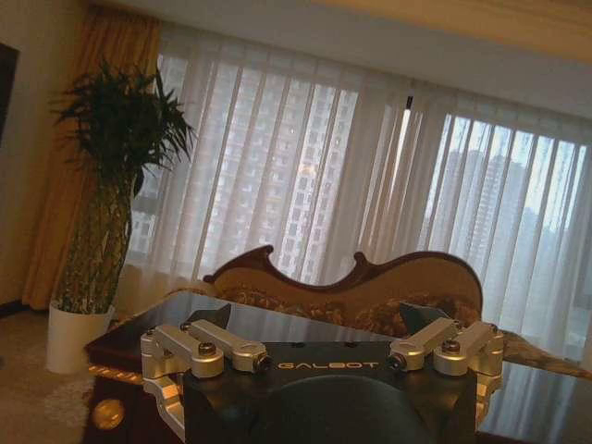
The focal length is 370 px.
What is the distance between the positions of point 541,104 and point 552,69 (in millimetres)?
556

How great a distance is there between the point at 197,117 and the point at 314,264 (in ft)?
4.71

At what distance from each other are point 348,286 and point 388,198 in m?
0.93

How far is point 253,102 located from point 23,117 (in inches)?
59.32

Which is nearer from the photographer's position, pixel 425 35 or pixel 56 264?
pixel 425 35

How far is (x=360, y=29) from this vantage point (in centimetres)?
210.0

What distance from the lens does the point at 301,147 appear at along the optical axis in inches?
110.27

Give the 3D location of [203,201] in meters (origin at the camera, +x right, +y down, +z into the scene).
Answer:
(-0.720, -0.189, 2.787)

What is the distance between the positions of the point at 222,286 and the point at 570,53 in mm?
2273

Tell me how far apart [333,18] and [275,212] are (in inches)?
53.59

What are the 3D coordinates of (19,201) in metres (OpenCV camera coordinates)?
(-1.850, -0.163, 2.395)

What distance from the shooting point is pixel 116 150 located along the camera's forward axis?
195.4cm

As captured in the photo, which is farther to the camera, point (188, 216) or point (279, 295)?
point (188, 216)

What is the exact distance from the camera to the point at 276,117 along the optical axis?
2.80 metres

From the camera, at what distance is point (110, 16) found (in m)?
2.61

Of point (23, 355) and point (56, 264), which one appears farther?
point (56, 264)

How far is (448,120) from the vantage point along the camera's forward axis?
284.6 centimetres

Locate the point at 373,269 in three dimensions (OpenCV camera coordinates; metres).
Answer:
(0.455, 0.266, 2.210)

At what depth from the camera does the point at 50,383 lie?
184.4 cm

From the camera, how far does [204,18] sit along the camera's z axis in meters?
2.42

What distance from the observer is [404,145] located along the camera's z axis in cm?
283.3
